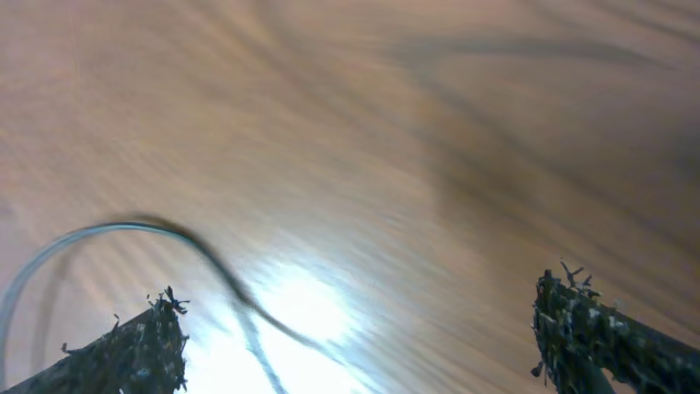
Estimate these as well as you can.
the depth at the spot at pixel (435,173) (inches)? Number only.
7

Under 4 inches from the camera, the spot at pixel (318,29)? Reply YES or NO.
NO

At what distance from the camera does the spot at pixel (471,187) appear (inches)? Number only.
7

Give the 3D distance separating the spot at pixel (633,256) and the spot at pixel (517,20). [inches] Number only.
5

